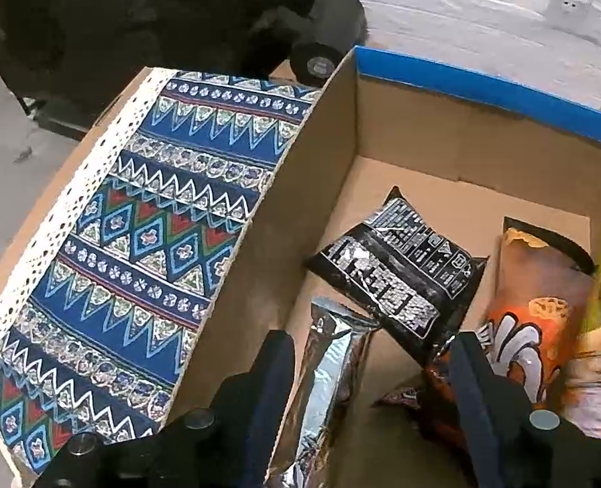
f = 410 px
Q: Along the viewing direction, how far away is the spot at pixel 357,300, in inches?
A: ~10.4in
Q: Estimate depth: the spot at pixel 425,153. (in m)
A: ~0.311m
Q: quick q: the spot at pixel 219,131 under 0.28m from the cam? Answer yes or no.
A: no
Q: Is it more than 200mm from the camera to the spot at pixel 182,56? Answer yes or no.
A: yes
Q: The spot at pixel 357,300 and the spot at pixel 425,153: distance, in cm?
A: ~13.4cm
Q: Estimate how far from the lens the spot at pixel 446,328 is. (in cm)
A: ~24.4cm
